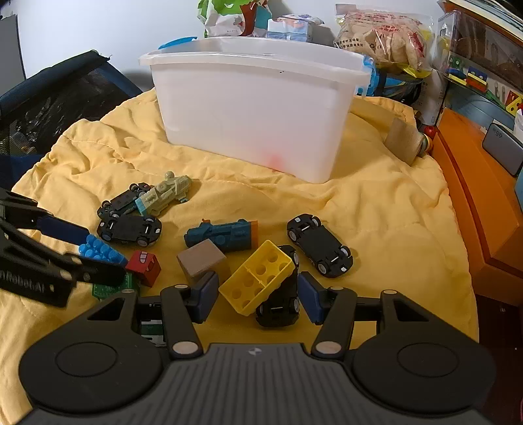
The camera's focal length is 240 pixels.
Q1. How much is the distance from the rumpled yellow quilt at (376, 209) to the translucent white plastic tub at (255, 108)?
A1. Best guess: 163 mm.

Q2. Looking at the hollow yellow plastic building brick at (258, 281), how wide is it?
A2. Looks like 25 mm.

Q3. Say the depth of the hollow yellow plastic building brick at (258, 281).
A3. About 147 mm from the camera.

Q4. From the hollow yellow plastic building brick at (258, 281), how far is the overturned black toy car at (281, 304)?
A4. Roughly 24 mm in a straight line.

